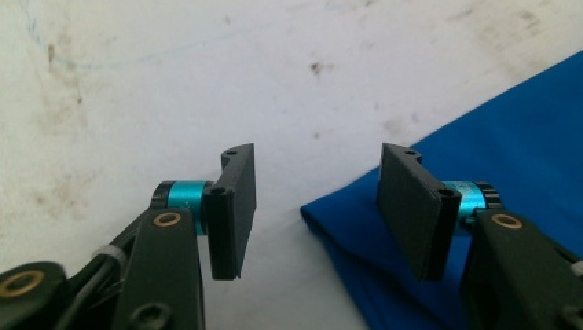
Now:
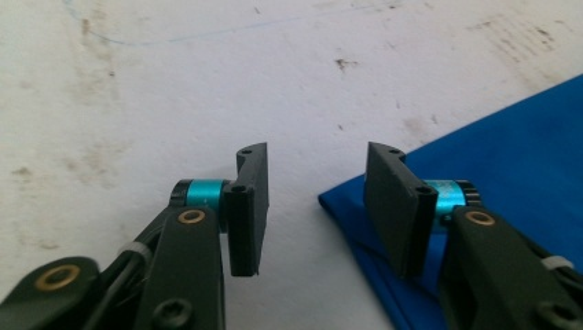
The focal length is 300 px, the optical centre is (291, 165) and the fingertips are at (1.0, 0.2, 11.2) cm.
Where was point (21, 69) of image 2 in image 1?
out of view
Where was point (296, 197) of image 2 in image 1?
[272, 213]
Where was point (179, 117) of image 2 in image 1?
[150, 140]
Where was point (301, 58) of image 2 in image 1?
[274, 66]
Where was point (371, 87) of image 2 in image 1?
[348, 90]
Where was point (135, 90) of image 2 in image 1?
[104, 115]
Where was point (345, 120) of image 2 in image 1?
[321, 128]
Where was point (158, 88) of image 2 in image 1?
[128, 111]
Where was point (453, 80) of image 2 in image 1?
[433, 75]
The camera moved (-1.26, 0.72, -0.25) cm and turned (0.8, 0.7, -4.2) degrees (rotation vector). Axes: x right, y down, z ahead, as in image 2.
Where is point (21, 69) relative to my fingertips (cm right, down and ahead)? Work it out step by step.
In image 1: out of view, so can't triangulate
Estimated depth ≈ 12.4 cm
Right of the camera = (x - centre x) × depth / focal length = (21 - 291) × 12.4 / 300 = -11.2 cm
Down from the camera = (y - centre y) × depth / focal length = (69 - 165) × 12.4 / 300 = -4.0 cm
Offset = (right, down, depth) - fingertips = (-11.2, -4.0, 12.4) - (1.0, 0.2, 11.2) = (-12.2, -4.2, 1.2) cm
If I closed now, would that point be between the fingertips? no
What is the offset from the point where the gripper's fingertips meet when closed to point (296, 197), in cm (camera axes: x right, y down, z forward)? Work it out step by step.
In image 1: (272, 213)
Lens distortion: small
With the camera's turn undone = (272, 213) rotated by (-0.8, -0.7, 4.2) degrees = (265, 216)
Disparity in x = 265 - 296 = -31 px
Pixels from centre = 265 - 291 = -26 px
Depth = (focal length × move right - pixels from centre × move ahead) / disparity = (300 × (-1.26) - (-26) × (-0.25)) / (-31) = (-378 - 6.5) / (-31) = -384.5 / (-31) = 12.4 cm
Right of the camera = (x - centre x) × depth / focal length = (296 - 291) × 12.4 / 300 = 0.2 cm
Down from the camera = (y - centre y) × depth / focal length = (197 - 165) × 12.4 / 300 = 1.3 cm
Offset = (right, down, depth) - fingertips = (0.2, 1.3, 12.4) - (1.0, 0.2, 11.2) = (-0.8, 1.1, 1.2) cm
If I closed now, would that point be between the fingertips? maybe
